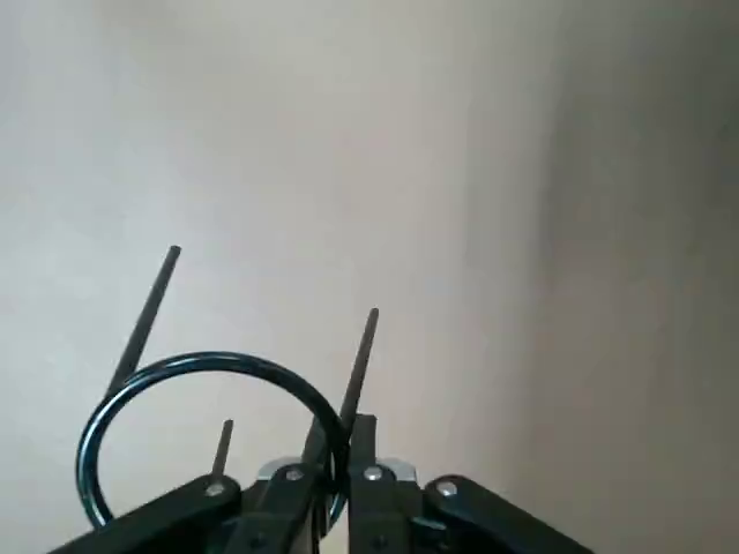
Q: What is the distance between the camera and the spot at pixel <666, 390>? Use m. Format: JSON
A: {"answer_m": 0.393}
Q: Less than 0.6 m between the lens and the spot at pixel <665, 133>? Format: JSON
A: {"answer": true}
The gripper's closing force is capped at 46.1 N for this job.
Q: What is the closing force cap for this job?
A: The closing force is capped at 46.1 N.
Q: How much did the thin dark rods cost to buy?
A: Can't tell from the photo.
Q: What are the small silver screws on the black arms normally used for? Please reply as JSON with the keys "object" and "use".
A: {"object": "screws", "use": "fastening parts together"}
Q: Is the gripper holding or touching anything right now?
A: Yes, it appears to be holding a shiny black ring at its fingertips.
